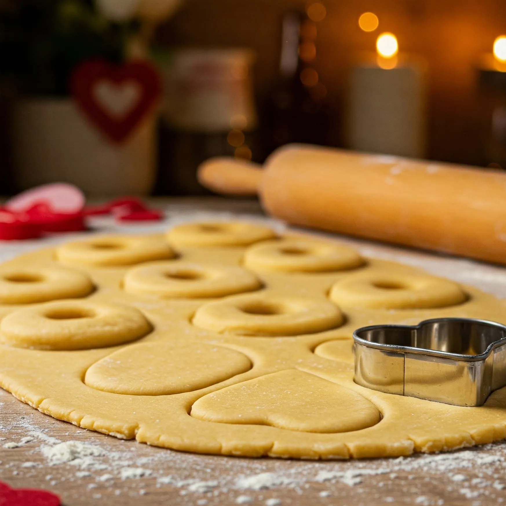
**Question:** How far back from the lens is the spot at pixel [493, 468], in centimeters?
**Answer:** ~58.7 cm

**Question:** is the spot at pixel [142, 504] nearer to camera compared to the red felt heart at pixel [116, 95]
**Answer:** yep

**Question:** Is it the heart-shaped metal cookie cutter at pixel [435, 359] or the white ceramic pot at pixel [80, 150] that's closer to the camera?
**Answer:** the heart-shaped metal cookie cutter

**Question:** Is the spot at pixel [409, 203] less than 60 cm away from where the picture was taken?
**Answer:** nope

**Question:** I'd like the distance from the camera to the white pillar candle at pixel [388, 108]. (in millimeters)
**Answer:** ~1086 mm

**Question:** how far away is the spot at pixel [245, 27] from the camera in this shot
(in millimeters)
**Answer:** ~1135 mm

